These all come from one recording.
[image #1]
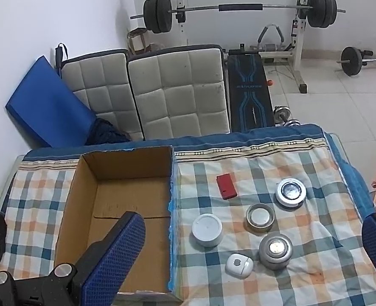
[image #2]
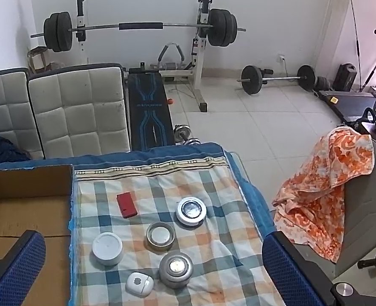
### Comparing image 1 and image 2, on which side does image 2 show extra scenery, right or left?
Right

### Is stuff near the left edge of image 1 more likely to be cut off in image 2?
Yes

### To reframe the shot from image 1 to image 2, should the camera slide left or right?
Right

